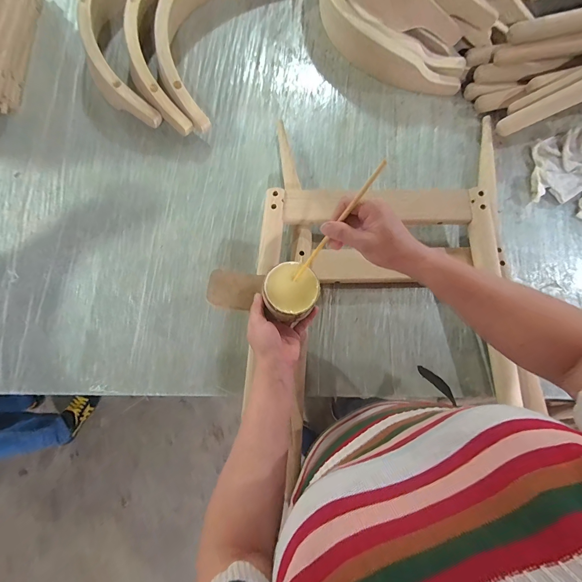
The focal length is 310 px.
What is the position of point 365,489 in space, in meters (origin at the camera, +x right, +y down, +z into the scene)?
(0.058, 0.155, 0.244)

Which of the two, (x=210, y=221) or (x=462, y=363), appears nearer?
(x=462, y=363)

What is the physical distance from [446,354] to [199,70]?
0.80m

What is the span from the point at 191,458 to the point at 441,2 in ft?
5.04

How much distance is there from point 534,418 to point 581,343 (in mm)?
122

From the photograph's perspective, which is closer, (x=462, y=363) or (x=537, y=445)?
(x=537, y=445)

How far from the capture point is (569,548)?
16.6 centimetres

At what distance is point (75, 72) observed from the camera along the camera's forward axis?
0.69 meters

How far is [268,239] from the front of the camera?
547 mm

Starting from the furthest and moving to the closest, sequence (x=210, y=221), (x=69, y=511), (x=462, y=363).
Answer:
(x=69, y=511), (x=210, y=221), (x=462, y=363)

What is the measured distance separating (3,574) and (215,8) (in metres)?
1.88

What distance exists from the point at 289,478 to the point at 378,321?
11.52 inches

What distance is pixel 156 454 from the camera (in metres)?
1.24

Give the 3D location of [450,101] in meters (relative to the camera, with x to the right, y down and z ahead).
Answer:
(0.353, -0.418, 0.689)

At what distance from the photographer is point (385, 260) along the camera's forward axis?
1.207ft

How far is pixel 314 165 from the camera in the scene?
25.51 inches

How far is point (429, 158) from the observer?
25.40 inches

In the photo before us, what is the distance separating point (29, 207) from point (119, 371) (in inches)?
15.33

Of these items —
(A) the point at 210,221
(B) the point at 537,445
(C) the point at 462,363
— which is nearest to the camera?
(B) the point at 537,445

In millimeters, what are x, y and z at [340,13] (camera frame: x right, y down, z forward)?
(103, -582, 655)

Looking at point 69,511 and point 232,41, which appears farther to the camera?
point 69,511

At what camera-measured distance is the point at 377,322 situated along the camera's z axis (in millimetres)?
565

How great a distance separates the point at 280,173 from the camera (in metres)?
0.64
